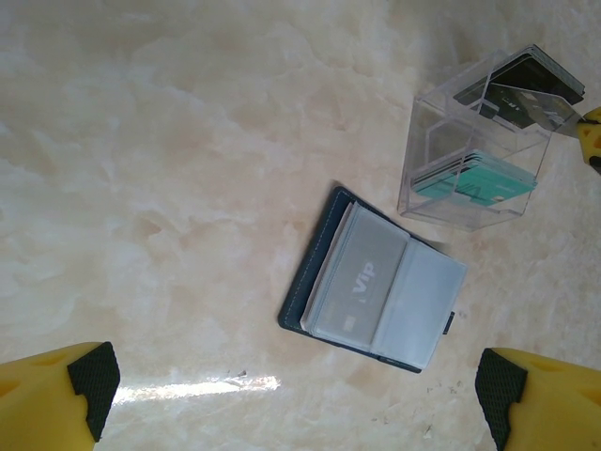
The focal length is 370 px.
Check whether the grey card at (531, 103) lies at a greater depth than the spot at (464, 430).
nope

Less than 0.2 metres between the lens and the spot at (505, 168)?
nope

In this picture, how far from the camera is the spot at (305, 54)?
240 millimetres

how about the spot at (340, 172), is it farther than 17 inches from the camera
nope

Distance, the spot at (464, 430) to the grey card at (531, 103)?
317 millimetres

